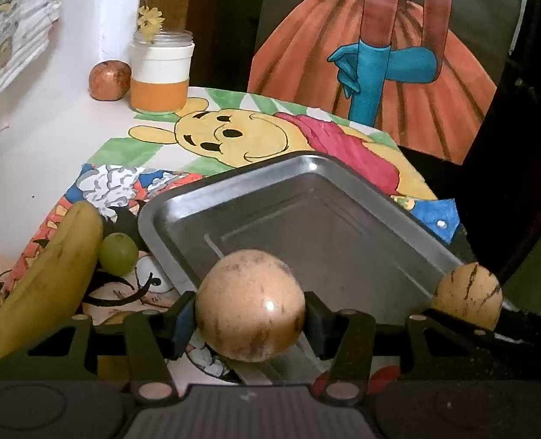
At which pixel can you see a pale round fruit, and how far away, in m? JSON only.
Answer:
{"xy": [250, 301], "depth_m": 0.120}

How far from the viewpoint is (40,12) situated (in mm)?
207

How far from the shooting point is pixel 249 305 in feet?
0.39

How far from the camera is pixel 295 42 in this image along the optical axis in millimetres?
582

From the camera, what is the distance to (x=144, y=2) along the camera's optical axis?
34.9 centimetres

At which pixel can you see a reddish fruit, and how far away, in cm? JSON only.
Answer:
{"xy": [109, 80], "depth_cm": 35.9}

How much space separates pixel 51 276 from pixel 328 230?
0.19 m

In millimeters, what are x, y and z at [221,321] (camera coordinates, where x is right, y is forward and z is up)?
(-19, 121, -40)

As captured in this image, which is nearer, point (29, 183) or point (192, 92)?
point (29, 183)

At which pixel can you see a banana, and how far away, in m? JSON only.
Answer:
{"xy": [48, 284], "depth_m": 0.128}

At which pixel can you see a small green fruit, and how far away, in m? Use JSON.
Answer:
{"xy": [118, 253], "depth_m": 0.171}

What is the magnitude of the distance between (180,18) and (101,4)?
0.13 m

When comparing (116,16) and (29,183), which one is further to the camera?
(116,16)

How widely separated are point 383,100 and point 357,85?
7.1 cm

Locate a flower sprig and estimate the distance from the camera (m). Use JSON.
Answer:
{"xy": [150, 21], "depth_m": 0.254}

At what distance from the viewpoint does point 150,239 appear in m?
0.20

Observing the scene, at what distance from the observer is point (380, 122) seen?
0.68 m

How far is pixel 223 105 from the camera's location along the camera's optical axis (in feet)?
1.37

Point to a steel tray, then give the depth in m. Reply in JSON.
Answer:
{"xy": [289, 167], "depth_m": 0.292}

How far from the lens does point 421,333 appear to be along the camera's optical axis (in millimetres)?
83

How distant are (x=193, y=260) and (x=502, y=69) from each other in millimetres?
809

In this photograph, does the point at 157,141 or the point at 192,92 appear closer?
the point at 157,141

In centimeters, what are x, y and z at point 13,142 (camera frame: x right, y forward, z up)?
(-27.6, 25.6, 8.6)
